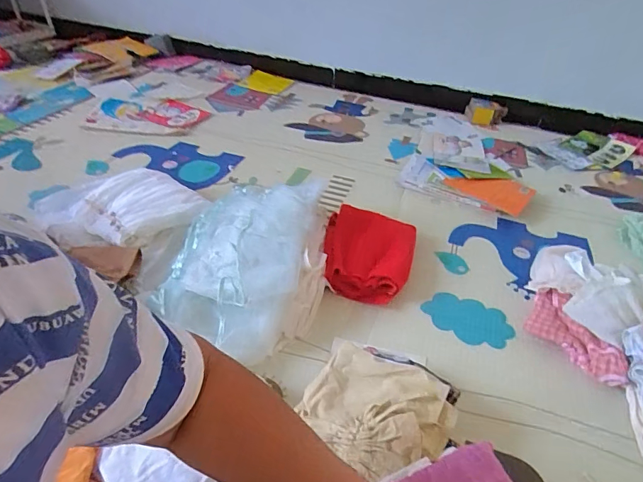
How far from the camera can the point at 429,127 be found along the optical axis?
1301 mm

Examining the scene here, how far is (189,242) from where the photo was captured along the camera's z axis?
753 mm

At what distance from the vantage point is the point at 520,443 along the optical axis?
1.824ft

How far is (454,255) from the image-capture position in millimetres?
826

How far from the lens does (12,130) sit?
1.15 metres

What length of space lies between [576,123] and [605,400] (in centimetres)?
104.9

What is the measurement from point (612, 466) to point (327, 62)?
139.2 centimetres

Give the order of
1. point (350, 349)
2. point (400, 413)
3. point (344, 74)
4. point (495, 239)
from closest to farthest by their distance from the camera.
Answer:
point (400, 413) → point (350, 349) → point (495, 239) → point (344, 74)

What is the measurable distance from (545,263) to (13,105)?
153.4 cm

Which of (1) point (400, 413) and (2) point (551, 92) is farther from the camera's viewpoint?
(2) point (551, 92)

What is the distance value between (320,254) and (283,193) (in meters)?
0.15

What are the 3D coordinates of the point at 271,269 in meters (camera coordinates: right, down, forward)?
(-0.080, 0.047, 0.674)

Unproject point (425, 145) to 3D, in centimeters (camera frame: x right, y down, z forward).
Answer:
(31.0, -28.5, 119.4)

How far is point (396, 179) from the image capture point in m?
1.05

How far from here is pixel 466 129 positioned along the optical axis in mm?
1293

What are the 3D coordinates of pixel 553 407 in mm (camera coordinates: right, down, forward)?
(349, 251, 588)

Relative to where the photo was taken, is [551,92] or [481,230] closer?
[481,230]

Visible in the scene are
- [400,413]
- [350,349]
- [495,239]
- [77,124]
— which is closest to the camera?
[400,413]

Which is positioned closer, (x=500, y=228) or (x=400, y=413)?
(x=400, y=413)

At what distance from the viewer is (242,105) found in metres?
1.36

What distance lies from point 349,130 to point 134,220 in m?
0.71

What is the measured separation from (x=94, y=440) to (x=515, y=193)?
3.255 ft

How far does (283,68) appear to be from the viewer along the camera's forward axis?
1.56 metres
